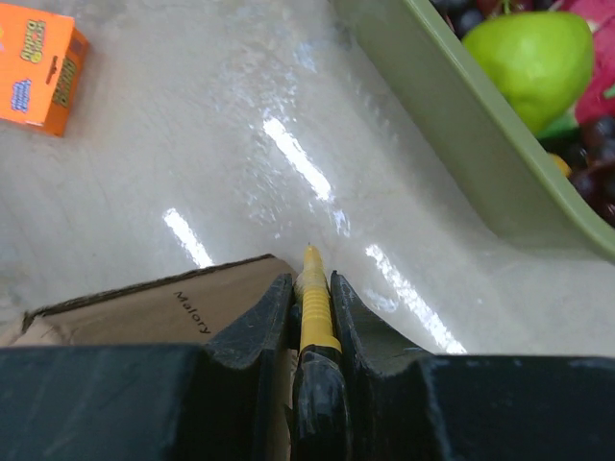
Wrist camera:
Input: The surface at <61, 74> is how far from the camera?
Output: 33.4cm
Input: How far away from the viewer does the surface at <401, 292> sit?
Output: 32.2cm
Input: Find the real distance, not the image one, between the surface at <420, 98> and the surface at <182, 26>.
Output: 25.5cm
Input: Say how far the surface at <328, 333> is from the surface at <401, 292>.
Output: 23.6cm
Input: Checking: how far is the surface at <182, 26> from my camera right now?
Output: 36.7cm
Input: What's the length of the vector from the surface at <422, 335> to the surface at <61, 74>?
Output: 39.1cm
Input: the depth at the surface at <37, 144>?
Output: 37.4cm
